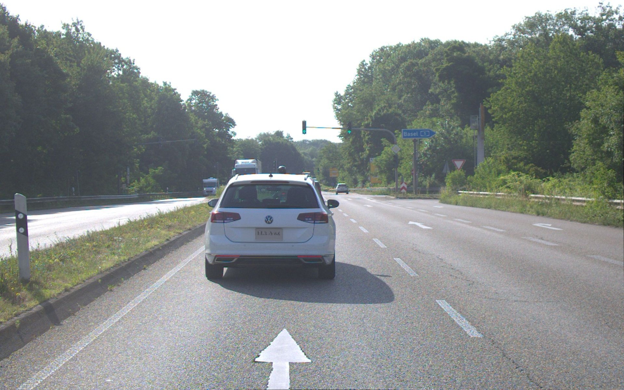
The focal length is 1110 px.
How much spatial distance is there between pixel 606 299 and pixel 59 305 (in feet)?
21.1

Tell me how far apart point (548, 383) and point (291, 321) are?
12.1 ft

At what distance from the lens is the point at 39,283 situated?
495 inches

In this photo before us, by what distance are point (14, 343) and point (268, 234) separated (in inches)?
197

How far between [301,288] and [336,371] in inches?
231

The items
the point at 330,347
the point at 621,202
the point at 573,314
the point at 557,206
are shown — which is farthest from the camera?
the point at 557,206

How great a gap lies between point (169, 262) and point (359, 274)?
11.6ft

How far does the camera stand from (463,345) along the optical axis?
9.89 metres

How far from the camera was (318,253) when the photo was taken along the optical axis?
13801mm

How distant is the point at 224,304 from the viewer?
12722 mm

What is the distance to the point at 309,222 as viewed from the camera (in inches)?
544

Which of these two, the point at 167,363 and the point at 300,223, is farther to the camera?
the point at 300,223

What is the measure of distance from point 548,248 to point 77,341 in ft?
46.2

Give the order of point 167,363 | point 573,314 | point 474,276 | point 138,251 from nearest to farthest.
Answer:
point 167,363 < point 573,314 < point 474,276 < point 138,251

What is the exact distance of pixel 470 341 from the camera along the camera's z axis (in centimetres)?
1009

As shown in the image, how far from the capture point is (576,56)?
75.7 metres

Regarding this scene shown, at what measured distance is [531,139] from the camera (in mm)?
74005

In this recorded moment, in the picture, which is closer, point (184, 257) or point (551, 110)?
point (184, 257)

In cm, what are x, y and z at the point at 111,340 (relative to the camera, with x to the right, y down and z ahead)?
(-180, 135, 1011)

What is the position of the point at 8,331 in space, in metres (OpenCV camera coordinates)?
(-2.60, 1.20, 9.60)

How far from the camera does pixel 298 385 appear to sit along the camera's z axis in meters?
7.96

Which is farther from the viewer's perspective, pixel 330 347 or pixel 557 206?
pixel 557 206

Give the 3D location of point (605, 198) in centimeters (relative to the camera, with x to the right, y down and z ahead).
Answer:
(956, 24, 3596)
